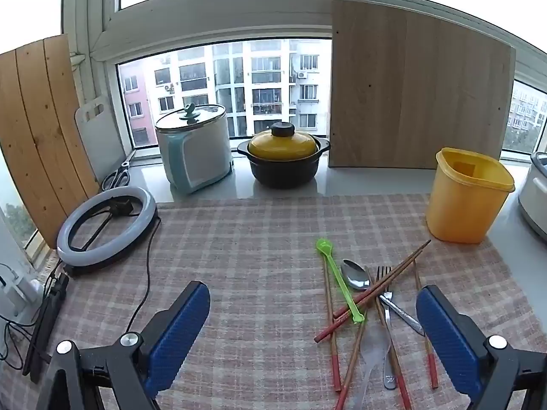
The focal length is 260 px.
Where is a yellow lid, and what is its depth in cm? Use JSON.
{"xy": [277, 144], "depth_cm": 51.4}
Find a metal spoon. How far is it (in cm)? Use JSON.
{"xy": [355, 275], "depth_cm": 36.5}
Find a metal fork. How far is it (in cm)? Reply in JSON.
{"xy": [388, 374], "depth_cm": 25.7}
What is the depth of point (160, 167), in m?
0.63
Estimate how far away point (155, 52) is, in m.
0.49
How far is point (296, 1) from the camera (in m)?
0.44
